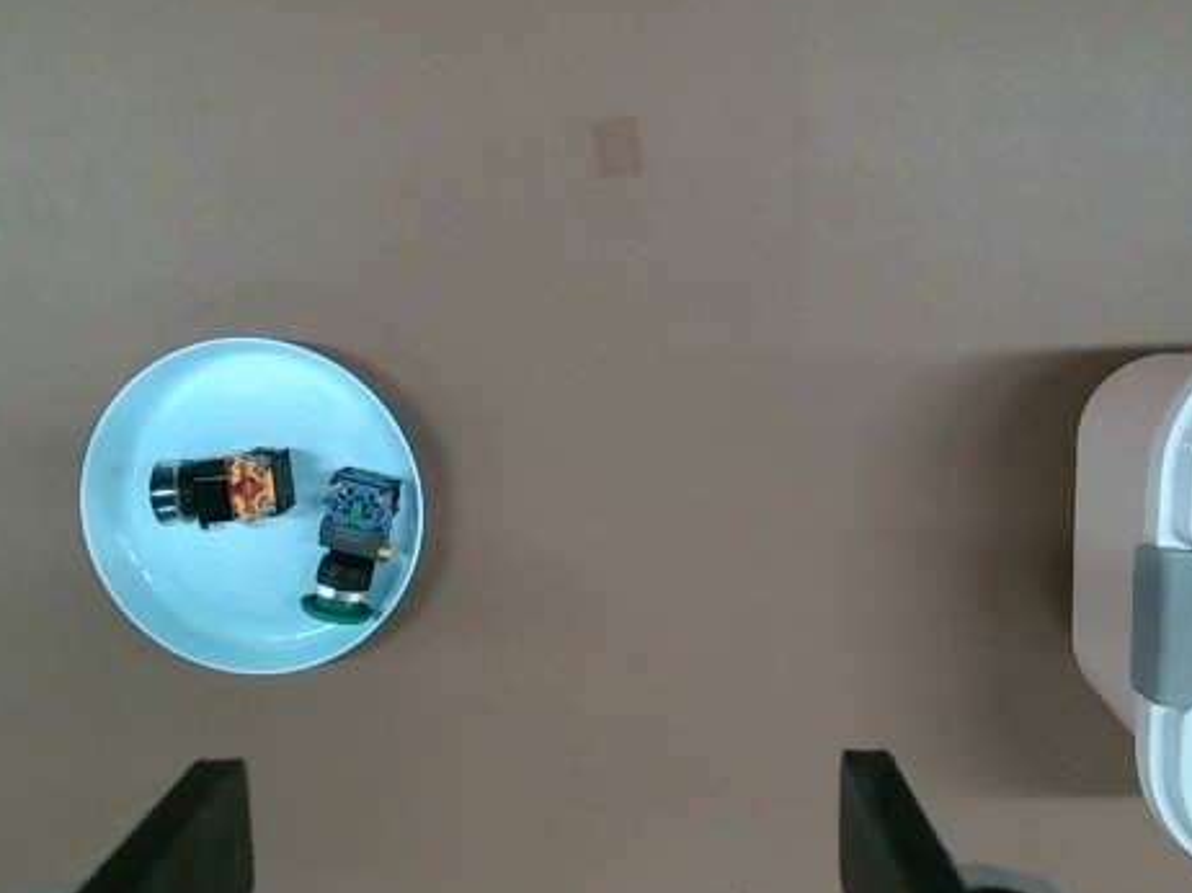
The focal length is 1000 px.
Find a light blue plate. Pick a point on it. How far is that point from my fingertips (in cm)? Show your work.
Where the fingertips would meet: pixel (551, 773), depth ≈ 16.4 cm
Light blue plate: pixel (212, 597), depth ≈ 55.5 cm
Ahead = object depth - fingertip depth = 55.5 - 16.4 = 39.1 cm
Right of the fingertips ≈ -21.3 cm
Down from the fingertips ≈ 5.0 cm
Total distance = sqrt(ahead^2 + right^2 + down^2) = sqrt(39.1^2 + (-21.3)^2 + 5.0^2) = 44.8 cm
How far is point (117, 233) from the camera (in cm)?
53.4
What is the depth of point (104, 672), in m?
0.566
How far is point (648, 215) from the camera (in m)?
0.530
